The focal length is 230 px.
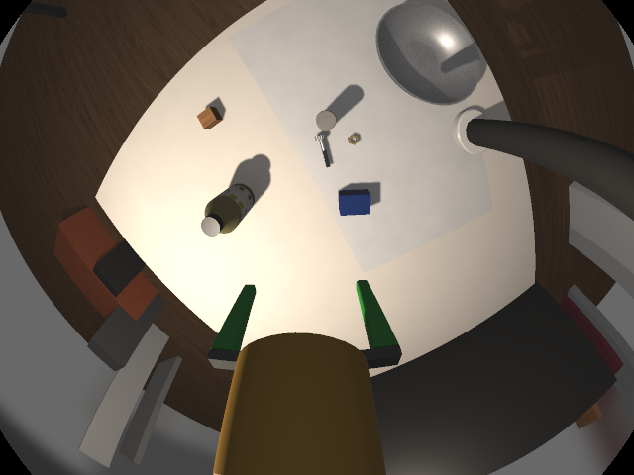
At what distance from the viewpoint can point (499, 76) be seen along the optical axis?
771 mm

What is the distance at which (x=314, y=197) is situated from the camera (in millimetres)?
413

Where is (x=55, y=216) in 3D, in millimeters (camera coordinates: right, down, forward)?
(-2488, -203, 1166)

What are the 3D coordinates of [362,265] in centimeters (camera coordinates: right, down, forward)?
(9.5, 5.9, 47.7)

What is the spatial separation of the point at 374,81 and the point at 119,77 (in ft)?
5.012

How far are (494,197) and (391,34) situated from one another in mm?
391

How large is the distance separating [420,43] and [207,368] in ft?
8.776

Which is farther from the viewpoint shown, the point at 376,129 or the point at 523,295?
the point at 523,295

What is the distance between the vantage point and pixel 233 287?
51.0cm

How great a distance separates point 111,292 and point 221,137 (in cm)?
144.4

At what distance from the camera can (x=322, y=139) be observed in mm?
355

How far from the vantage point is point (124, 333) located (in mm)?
1031

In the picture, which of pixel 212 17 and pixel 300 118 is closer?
pixel 300 118

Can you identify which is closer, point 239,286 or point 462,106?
point 462,106

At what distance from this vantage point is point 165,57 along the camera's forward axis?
770 mm

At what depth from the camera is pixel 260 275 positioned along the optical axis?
1.615 ft

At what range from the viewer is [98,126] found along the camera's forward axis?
2.926 feet
